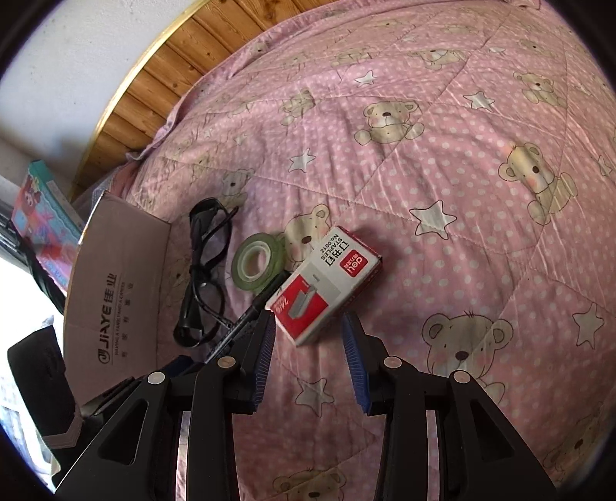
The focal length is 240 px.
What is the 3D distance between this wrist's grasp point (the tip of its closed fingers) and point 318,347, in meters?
0.025

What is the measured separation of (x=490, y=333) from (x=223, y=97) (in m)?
0.536

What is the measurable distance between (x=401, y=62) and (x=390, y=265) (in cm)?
23.7

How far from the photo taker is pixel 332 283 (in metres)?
0.134

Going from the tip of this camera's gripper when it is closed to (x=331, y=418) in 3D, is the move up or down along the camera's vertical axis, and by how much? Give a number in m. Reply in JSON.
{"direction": "down", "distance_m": 0.063}

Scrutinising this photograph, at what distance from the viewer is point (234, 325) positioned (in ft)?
0.552

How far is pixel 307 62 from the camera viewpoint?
28.7 centimetres

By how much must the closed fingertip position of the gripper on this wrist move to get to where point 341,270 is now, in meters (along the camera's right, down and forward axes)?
(0.020, -0.028, 0.005)

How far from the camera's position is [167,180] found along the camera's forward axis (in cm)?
38.6

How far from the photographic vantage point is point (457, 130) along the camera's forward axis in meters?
0.134

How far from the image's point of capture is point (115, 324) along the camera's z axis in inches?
7.86

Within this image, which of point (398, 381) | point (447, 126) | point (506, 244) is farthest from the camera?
point (447, 126)

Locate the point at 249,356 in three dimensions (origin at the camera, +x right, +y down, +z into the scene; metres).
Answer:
(-0.021, 0.038, 0.083)

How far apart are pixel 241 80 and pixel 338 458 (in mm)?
575

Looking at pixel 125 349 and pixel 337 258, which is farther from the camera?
pixel 125 349

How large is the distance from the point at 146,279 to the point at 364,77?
35.9cm

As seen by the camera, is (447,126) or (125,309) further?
(125,309)

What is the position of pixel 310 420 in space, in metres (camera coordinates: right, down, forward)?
(0.004, 0.105, 0.125)

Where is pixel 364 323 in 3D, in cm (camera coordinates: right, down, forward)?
(3.5, 3.9, 13.2)

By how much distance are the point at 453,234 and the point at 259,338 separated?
11.9cm

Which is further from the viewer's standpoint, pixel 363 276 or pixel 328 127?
pixel 328 127

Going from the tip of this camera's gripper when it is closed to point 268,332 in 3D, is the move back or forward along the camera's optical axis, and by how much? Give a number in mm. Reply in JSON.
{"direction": "back", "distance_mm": 23}

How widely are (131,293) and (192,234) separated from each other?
0.121 m

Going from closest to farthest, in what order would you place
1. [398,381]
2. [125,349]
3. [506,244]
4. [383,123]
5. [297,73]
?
[398,381], [506,244], [383,123], [125,349], [297,73]

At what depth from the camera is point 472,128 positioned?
0.128 meters

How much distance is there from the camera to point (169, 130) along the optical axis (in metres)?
0.496

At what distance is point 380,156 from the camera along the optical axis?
16.3cm
